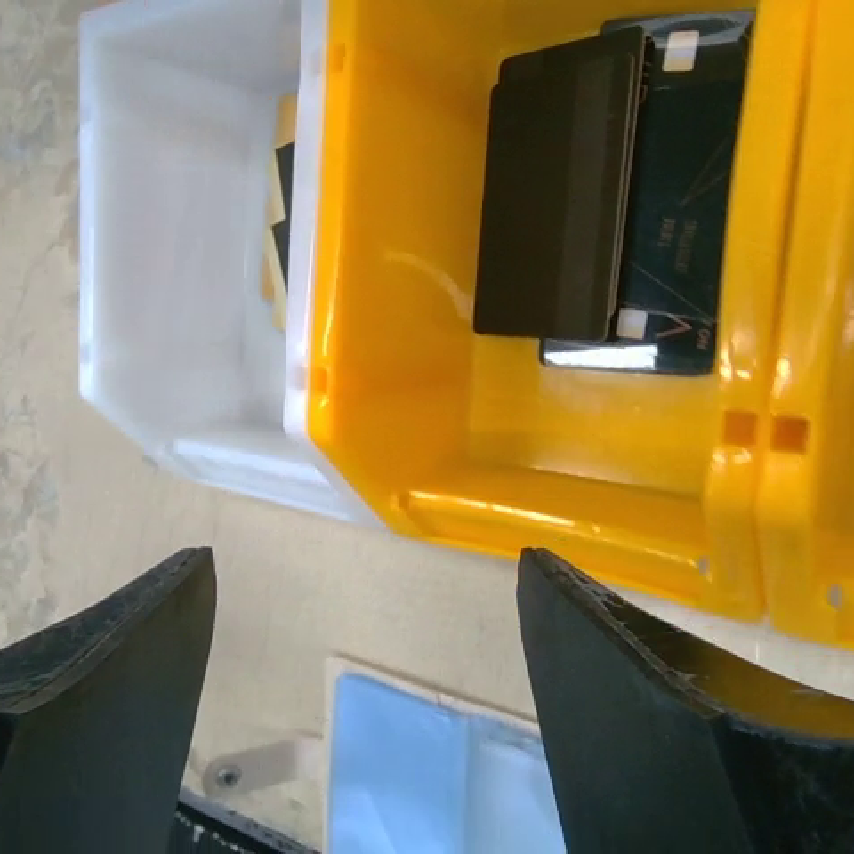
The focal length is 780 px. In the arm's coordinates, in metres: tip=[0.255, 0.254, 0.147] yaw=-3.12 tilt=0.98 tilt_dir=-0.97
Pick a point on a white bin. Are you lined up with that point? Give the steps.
White bin: pixel (193, 63)
Spot straight below the gripper: (573, 516)
Error right in the image ≈ -0.141 m
Error up in the image ≈ 0.159 m
Image right, in the arm's axes = (cos(yaw), sin(yaw)) = (cos(-3.12), sin(-3.12)) = (-1.000, -0.022)
Image up, in the arm's axes = (-sin(yaw), cos(yaw)) = (0.022, -1.000)
Move = error right · image right + error up · image up = -0.141 · (-1.000, -0.022) + 0.159 · (0.022, -1.000) = (0.144, -0.156) m
New position = tip + move = (0.255, 0.254) + (0.144, -0.156) = (0.399, 0.098) m
Distance to move = √(0.144² + (-0.156)²) = 0.212 m
Lined up (within 0.02 m)? 0.212 ≥ 0.02, so no
